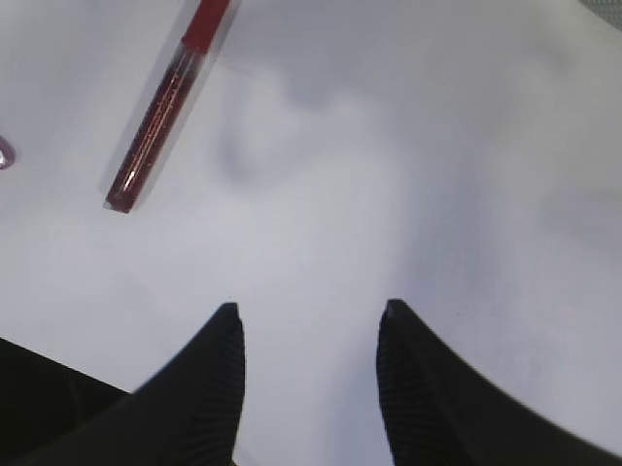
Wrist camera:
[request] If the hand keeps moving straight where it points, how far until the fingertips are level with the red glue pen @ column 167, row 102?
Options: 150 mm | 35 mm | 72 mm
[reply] 150 mm
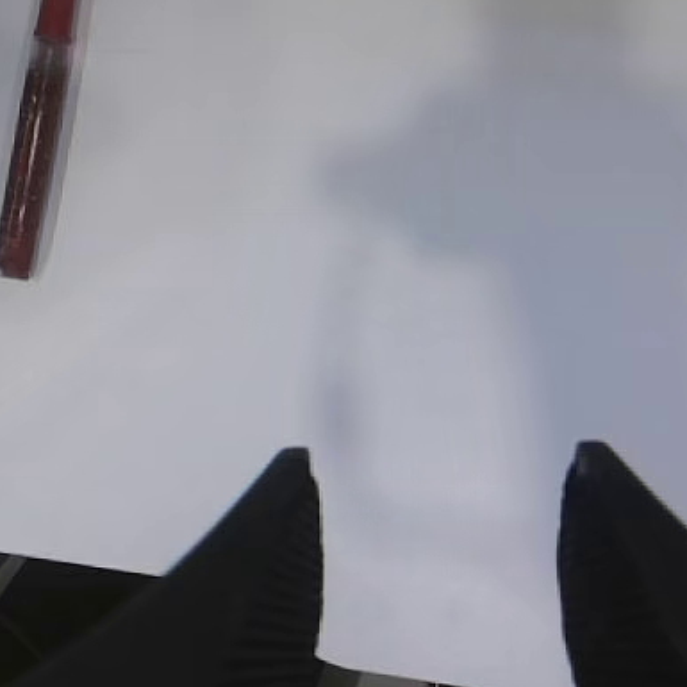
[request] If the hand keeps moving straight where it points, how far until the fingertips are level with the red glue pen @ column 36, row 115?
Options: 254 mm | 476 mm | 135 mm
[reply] 254 mm
